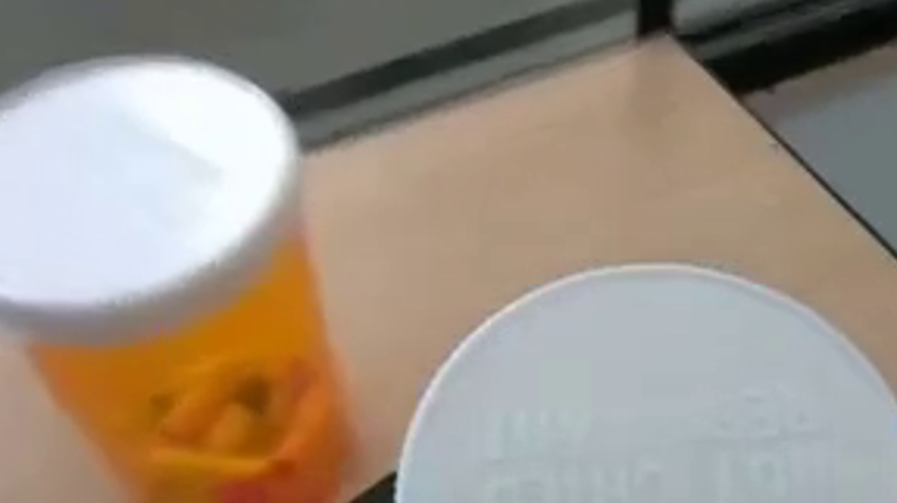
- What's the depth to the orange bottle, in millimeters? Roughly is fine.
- Around 120 millimeters.
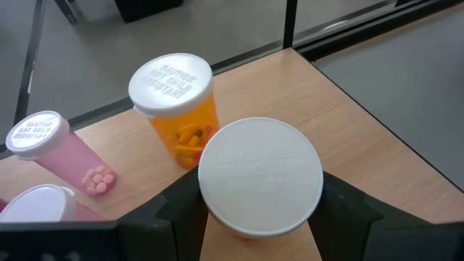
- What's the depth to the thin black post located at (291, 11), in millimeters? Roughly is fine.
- Around 211 millimeters.
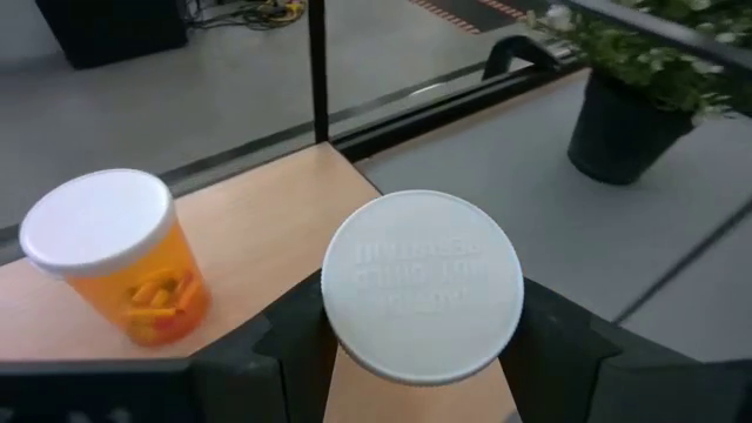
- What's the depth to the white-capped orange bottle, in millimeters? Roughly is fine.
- Around 122 millimeters.
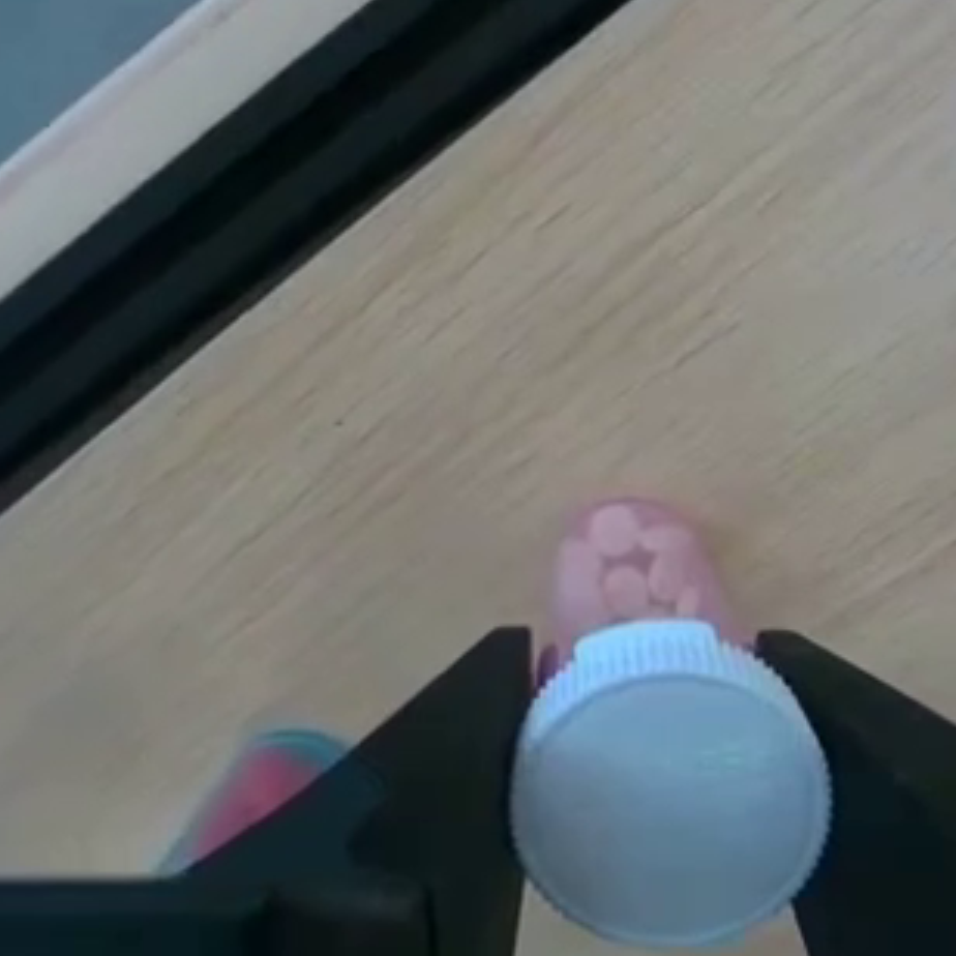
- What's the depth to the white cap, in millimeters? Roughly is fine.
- Around 80 millimeters.
